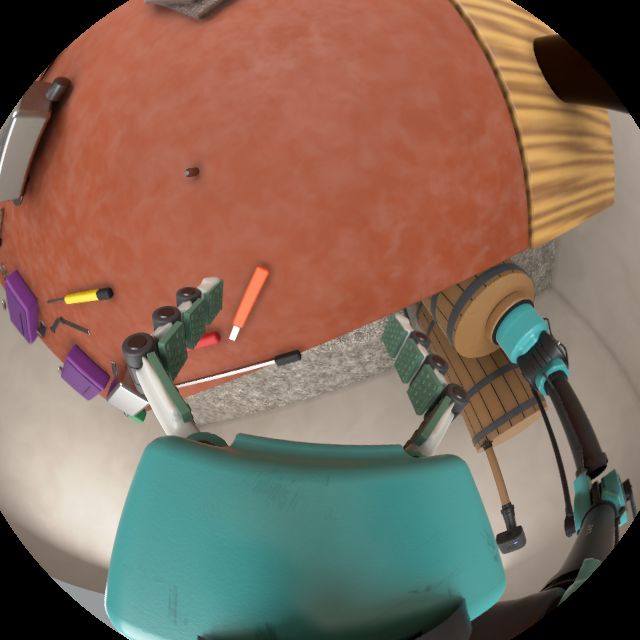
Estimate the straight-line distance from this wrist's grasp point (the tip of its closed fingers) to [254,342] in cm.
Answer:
41.7

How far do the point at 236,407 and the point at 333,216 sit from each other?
2373 millimetres

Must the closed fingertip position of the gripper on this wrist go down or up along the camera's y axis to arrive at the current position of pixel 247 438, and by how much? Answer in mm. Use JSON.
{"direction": "down", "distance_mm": 34}

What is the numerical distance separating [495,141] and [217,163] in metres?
0.51

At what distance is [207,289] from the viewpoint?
11.6 centimetres

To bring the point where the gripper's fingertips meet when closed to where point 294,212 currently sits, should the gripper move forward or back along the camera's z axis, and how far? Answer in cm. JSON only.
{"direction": "forward", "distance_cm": 19.7}

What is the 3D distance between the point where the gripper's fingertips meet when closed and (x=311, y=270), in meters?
0.28

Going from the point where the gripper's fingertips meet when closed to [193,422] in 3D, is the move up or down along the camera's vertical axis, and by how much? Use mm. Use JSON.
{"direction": "down", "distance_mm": 39}

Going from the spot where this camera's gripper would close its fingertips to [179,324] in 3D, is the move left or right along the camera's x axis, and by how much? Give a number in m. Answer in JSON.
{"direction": "left", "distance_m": 0.053}

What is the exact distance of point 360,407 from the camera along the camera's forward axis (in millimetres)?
1765

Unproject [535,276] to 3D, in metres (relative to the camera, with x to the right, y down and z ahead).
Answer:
(1.888, -0.381, 1.294)

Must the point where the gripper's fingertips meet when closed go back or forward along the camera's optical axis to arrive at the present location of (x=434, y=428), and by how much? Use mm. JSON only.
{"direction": "back", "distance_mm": 79}

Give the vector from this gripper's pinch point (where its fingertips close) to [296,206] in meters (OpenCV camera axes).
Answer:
(-0.031, -0.182, 0.190)

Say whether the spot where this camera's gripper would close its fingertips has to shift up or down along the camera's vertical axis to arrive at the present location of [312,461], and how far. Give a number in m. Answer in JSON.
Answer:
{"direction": "down", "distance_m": 0.037}

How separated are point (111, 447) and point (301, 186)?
9.128ft

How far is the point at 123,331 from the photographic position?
48.8cm

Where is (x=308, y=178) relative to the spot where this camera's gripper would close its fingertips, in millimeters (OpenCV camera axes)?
(-10, -220, 160)

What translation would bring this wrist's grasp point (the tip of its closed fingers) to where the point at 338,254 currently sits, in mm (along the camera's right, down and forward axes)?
(42, -114, 251)

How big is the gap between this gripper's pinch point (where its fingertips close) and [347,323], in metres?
0.37

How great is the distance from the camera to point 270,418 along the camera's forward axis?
2.14 meters
